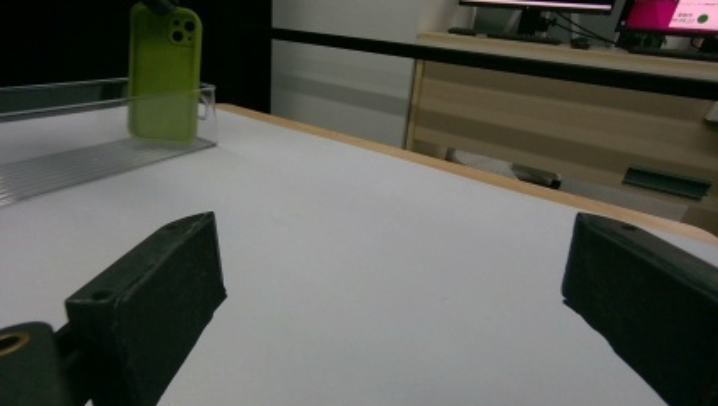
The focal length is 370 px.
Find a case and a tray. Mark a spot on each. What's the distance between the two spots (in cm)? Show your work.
Case: at (163, 71), depth ≈ 43.7 cm
Tray: at (77, 159), depth ≈ 34.0 cm
Difference in the image plane ≈ 12.1 cm
Depth difference = 43.7 − 34.0 = 9.7 cm
Straight-line distance = √(difference in the image plane² + depth difference²) = √(12.1² + 9.7²) = 15.5 cm
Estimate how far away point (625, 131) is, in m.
1.185
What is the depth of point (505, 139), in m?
1.404
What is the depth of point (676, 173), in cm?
115.3
